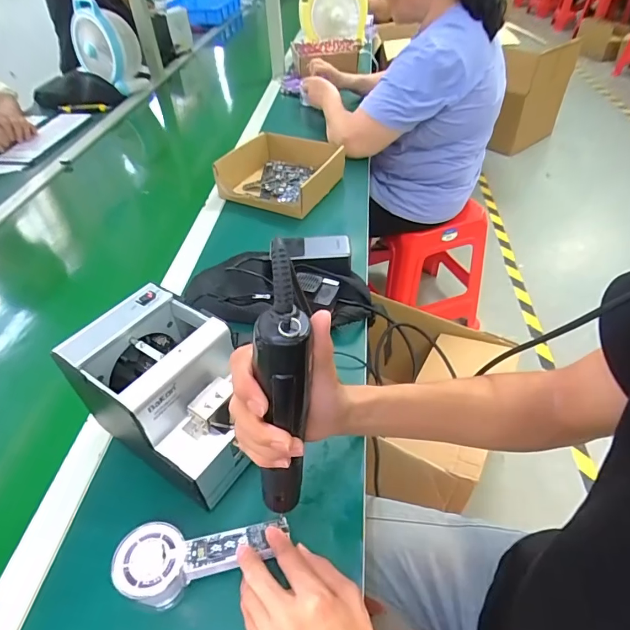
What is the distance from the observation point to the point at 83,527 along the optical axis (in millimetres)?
415

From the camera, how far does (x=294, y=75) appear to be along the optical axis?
5.469 ft

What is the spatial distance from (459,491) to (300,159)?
853 mm

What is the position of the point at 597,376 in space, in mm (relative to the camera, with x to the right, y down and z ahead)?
(244, 53, 366)

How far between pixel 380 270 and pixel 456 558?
1547 millimetres

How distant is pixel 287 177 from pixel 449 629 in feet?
2.81

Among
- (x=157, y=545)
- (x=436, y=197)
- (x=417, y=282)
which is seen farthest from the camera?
(x=417, y=282)

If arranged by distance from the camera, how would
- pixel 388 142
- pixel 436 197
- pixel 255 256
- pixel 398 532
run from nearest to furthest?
pixel 398 532
pixel 255 256
pixel 388 142
pixel 436 197

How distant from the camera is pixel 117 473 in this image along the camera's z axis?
0.46 meters

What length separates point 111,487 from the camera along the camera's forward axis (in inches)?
17.37

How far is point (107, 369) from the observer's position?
435 mm

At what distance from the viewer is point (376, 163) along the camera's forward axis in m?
1.19

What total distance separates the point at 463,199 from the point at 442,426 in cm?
101.6

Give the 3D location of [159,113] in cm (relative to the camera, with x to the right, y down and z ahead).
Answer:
(-71.3, -92.6, 194.2)

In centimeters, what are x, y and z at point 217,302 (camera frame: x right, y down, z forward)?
(-14.8, -1.9, 64.4)

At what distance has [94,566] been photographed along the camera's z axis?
397 millimetres

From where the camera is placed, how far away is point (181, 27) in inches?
82.81

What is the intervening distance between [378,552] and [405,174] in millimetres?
948

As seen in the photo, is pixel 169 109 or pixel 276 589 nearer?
pixel 276 589

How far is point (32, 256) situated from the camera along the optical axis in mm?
1576

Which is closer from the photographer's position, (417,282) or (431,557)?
(431,557)

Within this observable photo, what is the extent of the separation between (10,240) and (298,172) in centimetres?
117.3

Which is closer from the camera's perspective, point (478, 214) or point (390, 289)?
point (478, 214)
